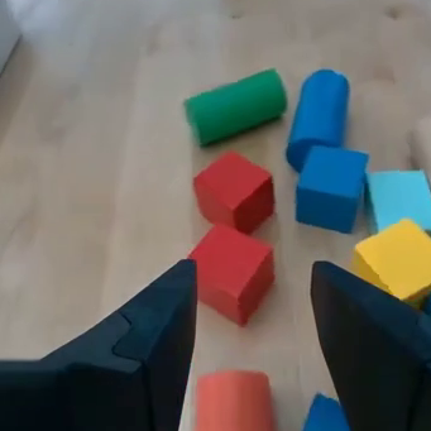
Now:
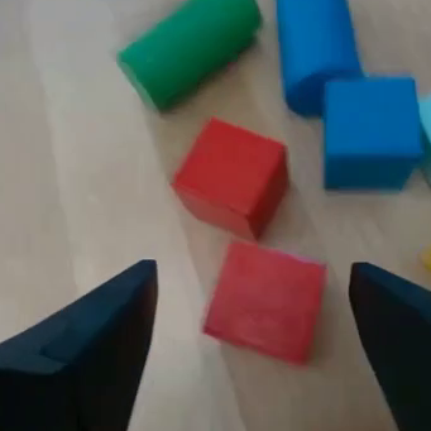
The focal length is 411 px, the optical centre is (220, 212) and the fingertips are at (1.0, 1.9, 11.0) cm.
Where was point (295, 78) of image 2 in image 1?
[293, 141]
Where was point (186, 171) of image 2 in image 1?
[203, 174]
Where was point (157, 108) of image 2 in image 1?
[200, 143]
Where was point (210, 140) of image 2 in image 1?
[225, 161]
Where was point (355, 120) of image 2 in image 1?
[321, 171]
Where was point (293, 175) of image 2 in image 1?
[278, 205]
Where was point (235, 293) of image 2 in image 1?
[209, 253]
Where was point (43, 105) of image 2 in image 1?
[126, 125]
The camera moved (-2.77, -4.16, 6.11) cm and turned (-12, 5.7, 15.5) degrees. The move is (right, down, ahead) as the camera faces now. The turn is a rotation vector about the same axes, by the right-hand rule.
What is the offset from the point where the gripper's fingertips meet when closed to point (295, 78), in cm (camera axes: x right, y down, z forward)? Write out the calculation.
Same point in image 1: (293, 141)
Lens distortion: small
Corrected for the turn = (293, 141) rotated by (12, -5.7, -15.5) degrees = (220, 37)
Shift in x = 220 - 295 = -75 px
Pixels from centre = 220 - 220 = 0 px
Depth = (focal length * move right - pixels from centre * move ahead) / shift = (411 * (-2.77) - 0 * 6.11) / (-75) = (-1138.47 - 0) / (-75) = -1138.47 / (-75) = 15.2 cm
Right of the camera = (x - centre x) * depth / focal length = (295 - 220) * 15.2 / 411 = 2.8 cm
Down from the camera = (y - centre y) * depth / focal length = (78 - 212) * 15.2 / 411 = -5.0 cm
From the fingertips = (right, down, depth) - fingertips = (2.8, -5.0, 15.2) - (1.0, 1.9, 11.0) = (1.8, -6.9, 4.2) cm
Is that point where the fingertips would close? no
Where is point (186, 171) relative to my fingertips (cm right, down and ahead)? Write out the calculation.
Same point in image 1: (203, 174)
Lens distortion: small
Corrected for the turn = (203, 174) rotated by (12, -5.7, -15.5) degrees = (138, 96)
Shift in y = 96 - 171 = -75 px
Pixels from centre = 96 - 212 = -116 px
Depth = (focal length * move down - pixels from centre * move ahead) / shift = (411 * (-4.16) - (-116) * 6.11) / (-75) = (-1709.76 - (-708.76)) / (-75) = -1001 / (-75) = 13.3 cm
Right of the camera = (x - centre x) * depth / focal length = (186 - 220) * 13.3 / 411 = -1.1 cm
Down from the camera = (y - centre y) * depth / focal length = (171 - 212) * 13.3 / 411 = -1.3 cm
From the fingertips = (right, down, depth) - fingertips = (-1.1, -1.3, 13.3) - (1.0, 1.9, 11.0) = (-2.1, -3.2, 2.3) cm
Is that point where the fingertips would close? no
